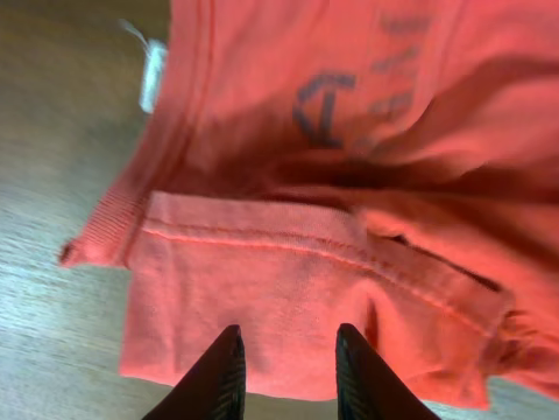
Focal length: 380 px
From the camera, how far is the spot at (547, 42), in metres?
0.170 metres.

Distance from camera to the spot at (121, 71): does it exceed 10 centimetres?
Yes.

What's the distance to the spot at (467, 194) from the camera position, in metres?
0.187 metres.

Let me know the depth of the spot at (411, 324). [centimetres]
17.1 centimetres.

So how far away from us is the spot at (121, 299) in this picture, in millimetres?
223 millimetres.

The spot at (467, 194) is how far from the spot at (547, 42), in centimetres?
7.8 centimetres.

